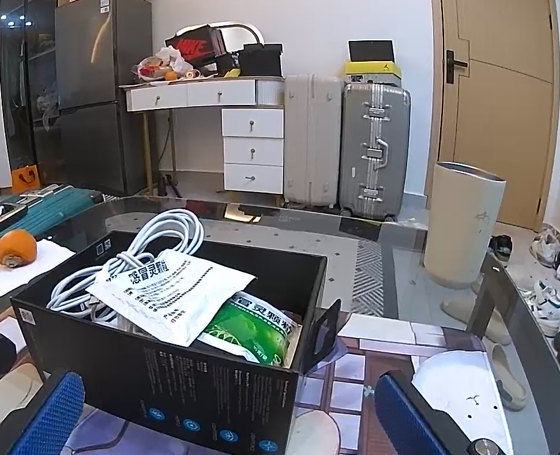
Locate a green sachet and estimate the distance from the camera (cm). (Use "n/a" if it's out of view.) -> column 254, row 331, 18.6 centimeters
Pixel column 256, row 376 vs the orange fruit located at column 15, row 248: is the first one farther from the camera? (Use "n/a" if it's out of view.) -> No.
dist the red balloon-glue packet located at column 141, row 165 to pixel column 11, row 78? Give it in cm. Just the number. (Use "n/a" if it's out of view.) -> n/a
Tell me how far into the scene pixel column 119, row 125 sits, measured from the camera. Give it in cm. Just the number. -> 199.9
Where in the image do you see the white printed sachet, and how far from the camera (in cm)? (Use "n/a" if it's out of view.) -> column 167, row 291, 18.8 centimeters
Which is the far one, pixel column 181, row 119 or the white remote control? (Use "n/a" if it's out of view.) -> n/a
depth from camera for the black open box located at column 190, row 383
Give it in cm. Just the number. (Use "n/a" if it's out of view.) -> 15.1
